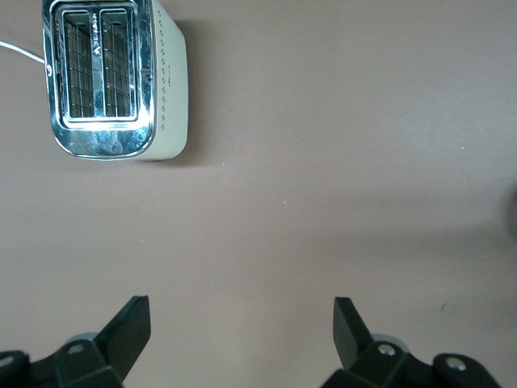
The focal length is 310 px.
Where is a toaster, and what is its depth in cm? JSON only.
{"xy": [115, 52], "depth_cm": 44.3}
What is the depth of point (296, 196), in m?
0.599
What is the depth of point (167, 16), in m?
0.481
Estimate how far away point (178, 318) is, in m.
0.640
